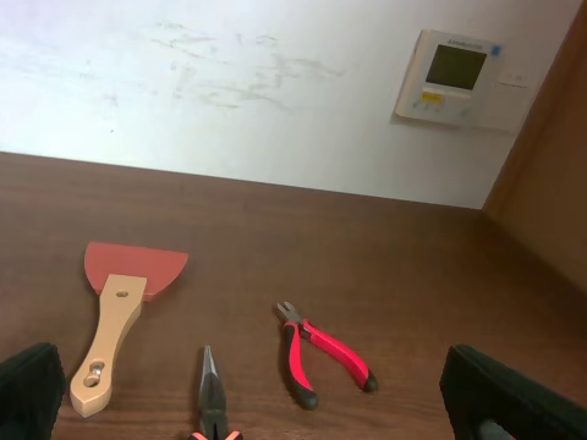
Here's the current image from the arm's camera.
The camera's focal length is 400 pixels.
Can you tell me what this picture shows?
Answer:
A few hand tools, including a scraper with a wooden handle and a pair of pliers, lie on a dark brown surface in front of a white wall with a control unit mounted on it.
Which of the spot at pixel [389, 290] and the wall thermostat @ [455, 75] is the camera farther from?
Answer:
Of the spot at pixel [389, 290] and the wall thermostat @ [455, 75], the camera is farther from the wall thermostat @ [455, 75].
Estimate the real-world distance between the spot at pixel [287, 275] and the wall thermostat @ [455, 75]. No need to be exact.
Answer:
Between the spot at pixel [287, 275] and the wall thermostat @ [455, 75], the distance is 42 cm.
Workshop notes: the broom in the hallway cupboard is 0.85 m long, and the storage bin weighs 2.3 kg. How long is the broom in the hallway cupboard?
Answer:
The broom is 0.85 m long.
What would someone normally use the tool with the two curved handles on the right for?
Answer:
Cutting or gripping wire
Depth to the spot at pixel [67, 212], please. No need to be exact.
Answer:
The depth of the spot at pixel [67, 212] is 44 cm.
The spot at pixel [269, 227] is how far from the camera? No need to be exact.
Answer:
The camera sees the spot at pixel [269, 227] at a depth of 52 cm.
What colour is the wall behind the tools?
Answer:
The wall is white, with some greyish scuff marks.
